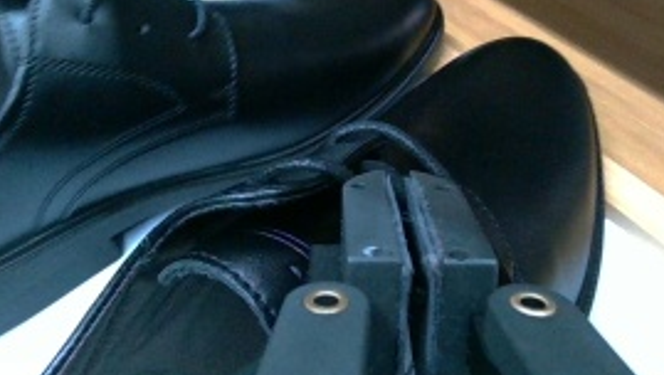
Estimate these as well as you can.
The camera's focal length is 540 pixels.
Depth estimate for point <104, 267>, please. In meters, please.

Approx. 0.235 meters

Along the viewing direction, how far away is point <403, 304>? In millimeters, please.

Approx. 77 millimeters

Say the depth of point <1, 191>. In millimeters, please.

Approx. 178 millimeters

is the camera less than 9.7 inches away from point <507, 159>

Yes

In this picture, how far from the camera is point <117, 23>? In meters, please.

Approx. 0.178 meters

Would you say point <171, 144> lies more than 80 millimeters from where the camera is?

Yes

